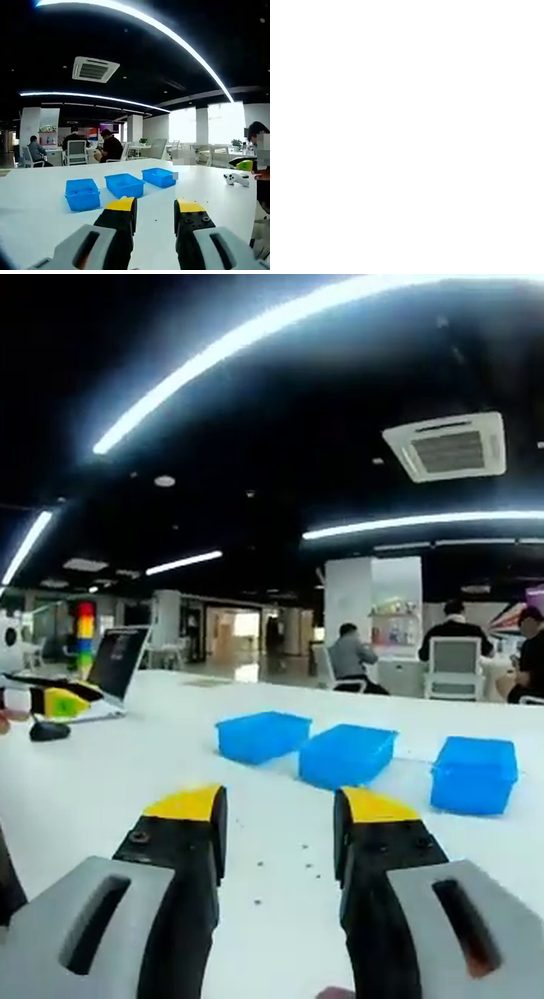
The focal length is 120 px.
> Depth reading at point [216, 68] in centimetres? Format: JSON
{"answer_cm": 208}
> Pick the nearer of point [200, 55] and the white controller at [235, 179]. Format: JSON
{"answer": "white controller at [235, 179]"}
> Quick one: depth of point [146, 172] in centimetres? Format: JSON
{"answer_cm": 60}
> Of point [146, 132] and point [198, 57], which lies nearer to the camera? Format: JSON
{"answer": "point [198, 57]"}
